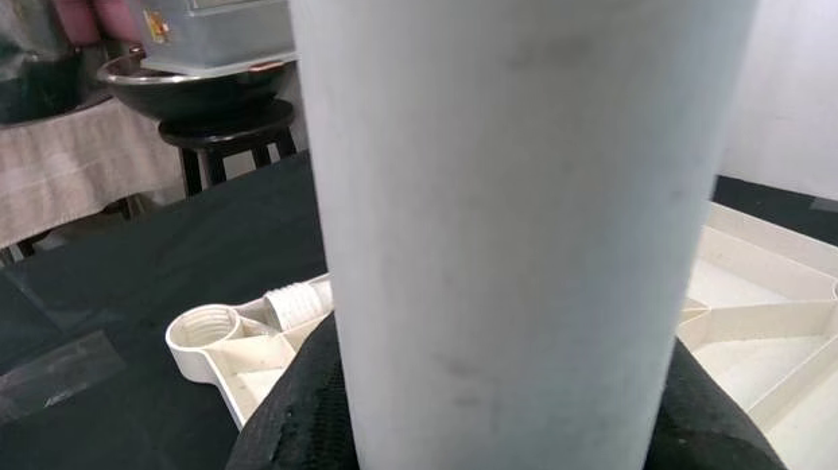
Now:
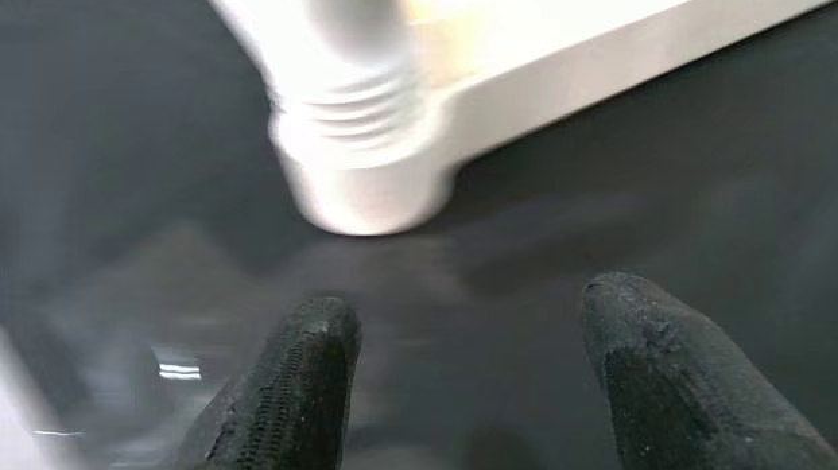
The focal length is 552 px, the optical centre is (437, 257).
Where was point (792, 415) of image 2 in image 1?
on the gripper
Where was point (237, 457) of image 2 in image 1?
on the gripper
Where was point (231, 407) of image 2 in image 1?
on the gripper
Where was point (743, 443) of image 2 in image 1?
on the gripper
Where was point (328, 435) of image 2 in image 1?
on the gripper
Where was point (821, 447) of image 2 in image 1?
on the gripper
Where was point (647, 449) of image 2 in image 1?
on the gripper
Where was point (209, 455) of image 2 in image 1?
on the gripper
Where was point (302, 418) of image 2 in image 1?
on the gripper
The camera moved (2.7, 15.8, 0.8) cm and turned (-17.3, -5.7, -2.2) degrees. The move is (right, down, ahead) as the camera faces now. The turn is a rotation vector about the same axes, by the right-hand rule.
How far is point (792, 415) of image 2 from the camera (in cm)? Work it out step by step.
Match in image 1: it moves with the camera, so can't triangulate
Depth by eye ≈ 6.3 cm
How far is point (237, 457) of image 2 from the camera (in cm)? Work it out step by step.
Match in image 1: it moves with the camera, so can't triangulate
Depth by eye ≈ 6.2 cm
